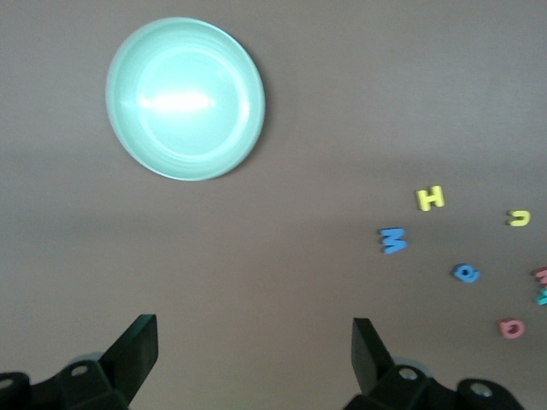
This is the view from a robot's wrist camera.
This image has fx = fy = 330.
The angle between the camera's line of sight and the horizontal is 77 degrees.
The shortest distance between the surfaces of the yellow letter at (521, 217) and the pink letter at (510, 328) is 15.2 cm.
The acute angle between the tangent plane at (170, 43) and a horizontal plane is 25 degrees.
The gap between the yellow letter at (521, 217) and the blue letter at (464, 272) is 8.0 cm.
